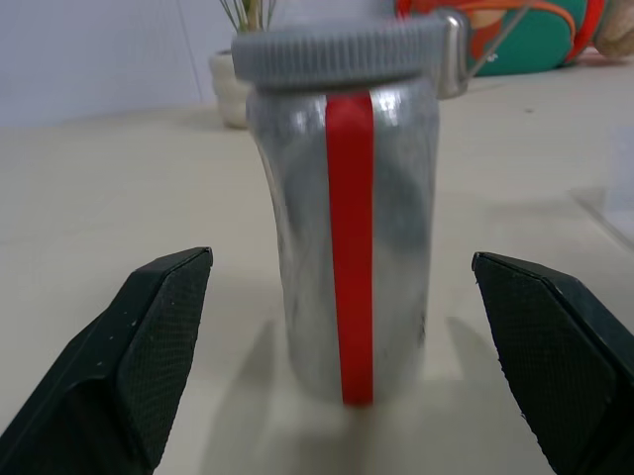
What's the spatial distance between the spot at pixel (406, 324) and the grey lid at (337, 50) (millimeters)? Tell me briefly.
=> It comes to 71mm.
What's the spatial distance between the spot at pixel (229, 414) and the spot at pixel (269, 57) (millimeters)? Tell me briefly.
=> It comes to 96mm.
What's the spatial distance between the spot at pixel (377, 291) and the spot at pixel (313, 317) (millimeters)? Tell me briefly.
=> It comes to 20mm.
What's the spatial distance between the spot at pixel (242, 379) and the spot at pixel (599, 307) (millimeters)? Tell me briefly.
=> It comes to 98mm.
